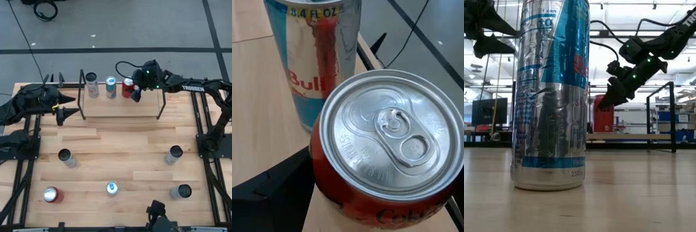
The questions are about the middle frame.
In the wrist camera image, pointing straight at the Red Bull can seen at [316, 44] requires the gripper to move up.
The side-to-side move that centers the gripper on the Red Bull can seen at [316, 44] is four centimetres to the left.
